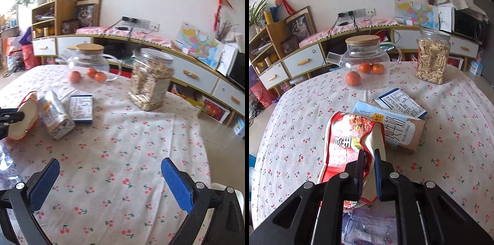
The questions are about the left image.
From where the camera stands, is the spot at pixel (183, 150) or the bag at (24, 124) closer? The bag at (24, 124)
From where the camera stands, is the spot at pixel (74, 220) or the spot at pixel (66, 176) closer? The spot at pixel (74, 220)
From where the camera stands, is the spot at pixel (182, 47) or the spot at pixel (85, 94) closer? The spot at pixel (85, 94)
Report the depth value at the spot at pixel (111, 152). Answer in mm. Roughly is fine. 234mm
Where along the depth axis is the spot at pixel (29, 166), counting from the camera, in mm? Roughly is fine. 176mm
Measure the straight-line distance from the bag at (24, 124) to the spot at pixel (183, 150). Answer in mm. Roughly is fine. 340mm
